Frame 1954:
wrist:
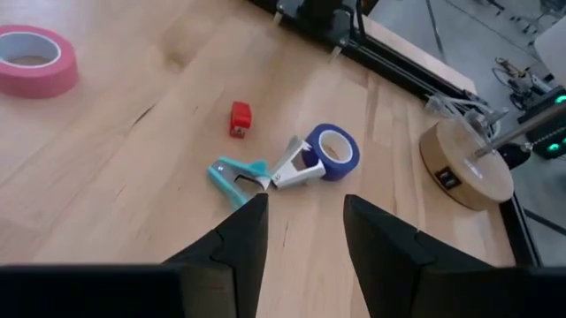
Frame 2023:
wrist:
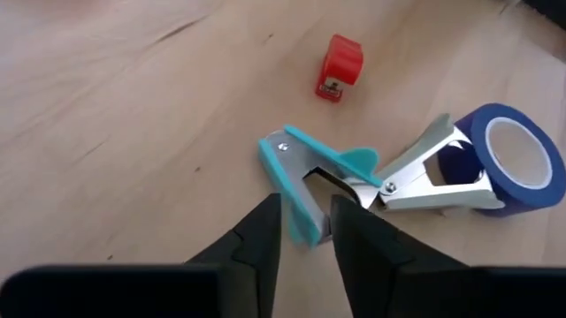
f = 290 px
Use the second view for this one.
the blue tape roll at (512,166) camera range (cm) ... 15.0
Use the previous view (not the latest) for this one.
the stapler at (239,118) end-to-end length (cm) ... 3.8
